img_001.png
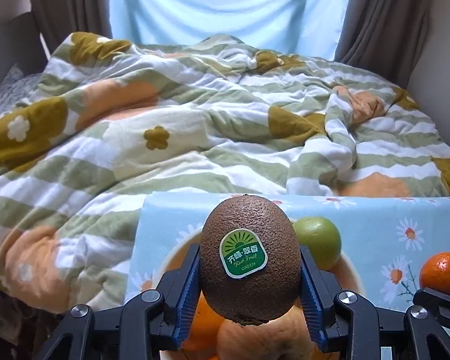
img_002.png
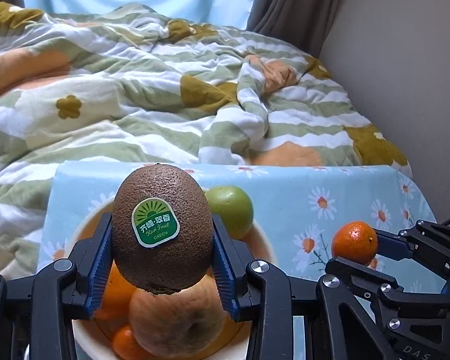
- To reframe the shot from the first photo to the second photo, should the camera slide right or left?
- right
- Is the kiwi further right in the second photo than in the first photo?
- no
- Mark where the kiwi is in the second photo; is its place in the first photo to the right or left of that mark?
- right
